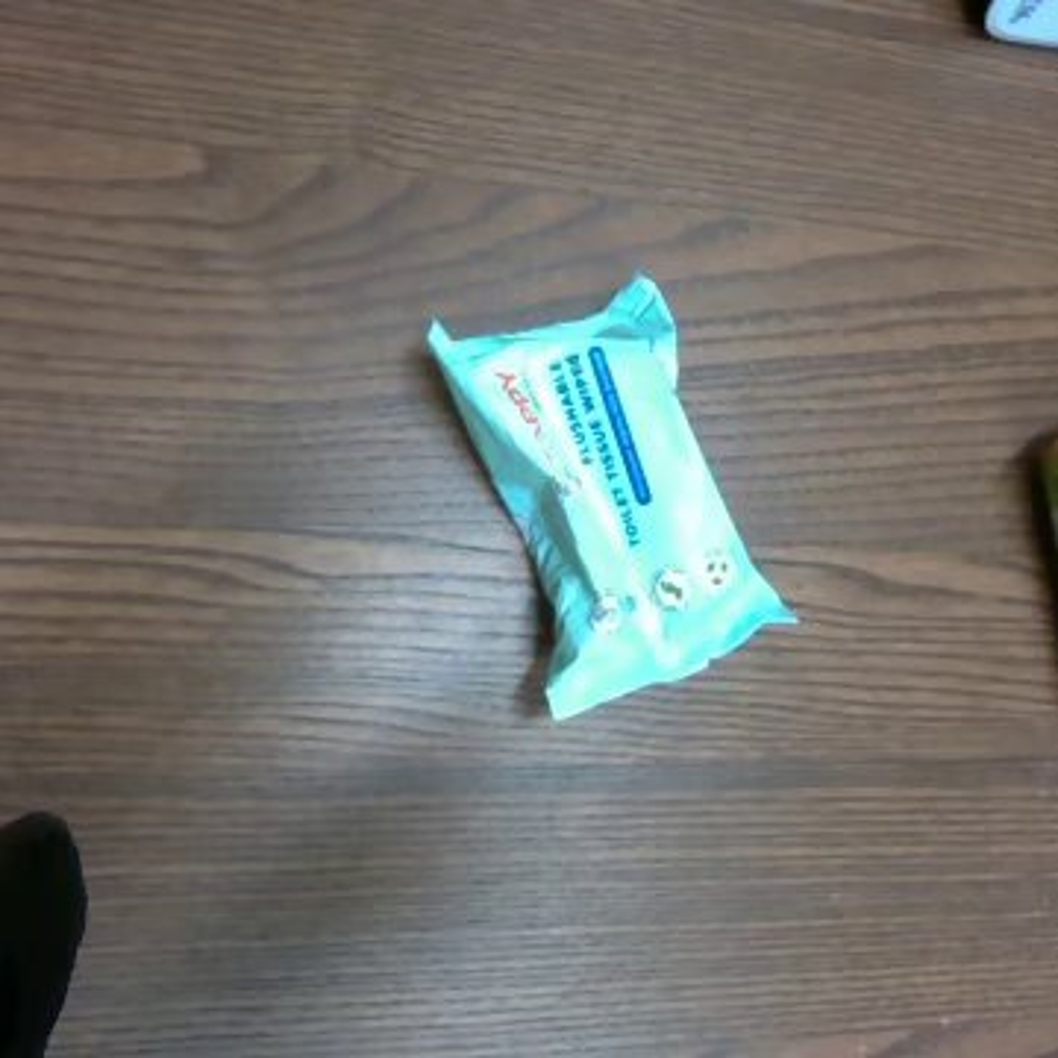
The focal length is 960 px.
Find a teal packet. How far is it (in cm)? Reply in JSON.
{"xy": [565, 386], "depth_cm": 28.6}
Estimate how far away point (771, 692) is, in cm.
32.4
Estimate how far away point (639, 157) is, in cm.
33.8
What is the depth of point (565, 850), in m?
0.301
